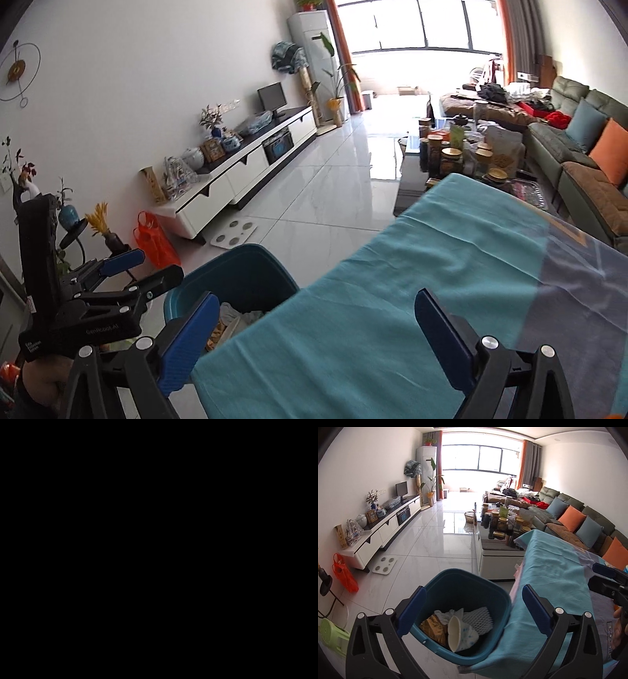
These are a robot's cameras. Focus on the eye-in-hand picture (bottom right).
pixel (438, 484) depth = 3.0 m.
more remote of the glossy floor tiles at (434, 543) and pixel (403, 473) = Pixel (403, 473).
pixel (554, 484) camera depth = 2.2 m.
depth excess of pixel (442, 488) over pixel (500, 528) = 2.1 m.
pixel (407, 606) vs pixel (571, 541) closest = Pixel (407, 606).
